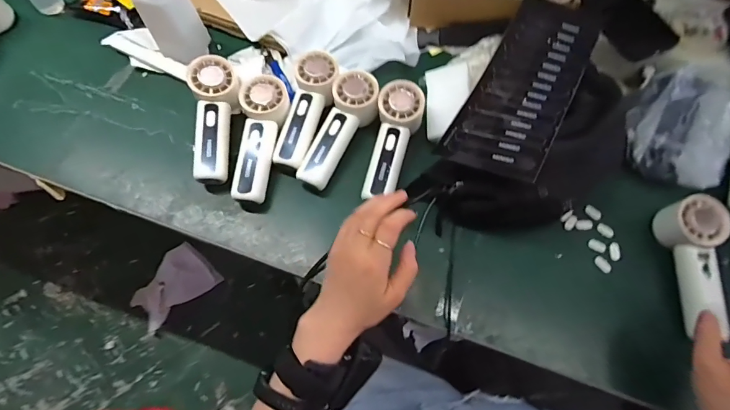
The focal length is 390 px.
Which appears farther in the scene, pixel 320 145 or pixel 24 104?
pixel 24 104

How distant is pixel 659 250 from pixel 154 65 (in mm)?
701

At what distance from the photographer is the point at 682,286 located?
1.411ft

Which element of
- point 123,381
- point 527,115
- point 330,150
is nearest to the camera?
point 527,115

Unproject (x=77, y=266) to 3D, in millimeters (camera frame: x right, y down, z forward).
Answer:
(-812, 173, 1187)

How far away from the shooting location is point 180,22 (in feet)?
1.70

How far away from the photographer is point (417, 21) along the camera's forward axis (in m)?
0.57

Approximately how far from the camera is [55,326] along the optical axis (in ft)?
3.69

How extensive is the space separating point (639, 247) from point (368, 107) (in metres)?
0.38

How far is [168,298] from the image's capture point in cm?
111.8

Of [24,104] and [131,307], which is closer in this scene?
[24,104]

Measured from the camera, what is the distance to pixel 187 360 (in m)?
1.08

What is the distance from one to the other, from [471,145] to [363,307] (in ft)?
0.67

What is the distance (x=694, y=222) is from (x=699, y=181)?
0.184 feet

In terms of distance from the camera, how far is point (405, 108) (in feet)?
1.58

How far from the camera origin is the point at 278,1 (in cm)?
58.4

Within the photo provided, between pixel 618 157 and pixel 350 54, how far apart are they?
0.39m

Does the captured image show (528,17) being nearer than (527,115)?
No

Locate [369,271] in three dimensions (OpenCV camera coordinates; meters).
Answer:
(0.005, 0.057, 0.341)

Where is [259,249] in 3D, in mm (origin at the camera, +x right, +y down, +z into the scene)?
(-121, 52, 470)

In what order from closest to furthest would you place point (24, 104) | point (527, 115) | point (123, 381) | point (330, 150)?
point (527, 115), point (330, 150), point (24, 104), point (123, 381)

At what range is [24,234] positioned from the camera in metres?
1.22

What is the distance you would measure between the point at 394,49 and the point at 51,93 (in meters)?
0.47
